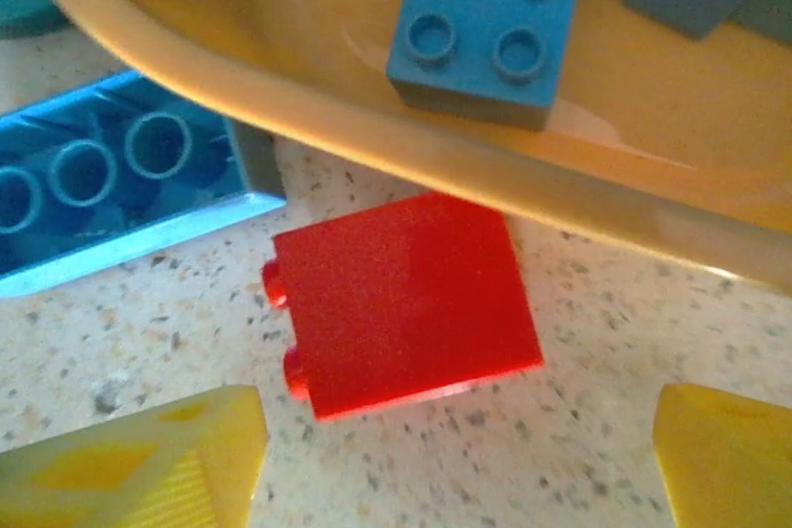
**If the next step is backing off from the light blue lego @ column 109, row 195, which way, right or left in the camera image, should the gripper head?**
right

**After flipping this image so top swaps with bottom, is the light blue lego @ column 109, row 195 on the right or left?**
left

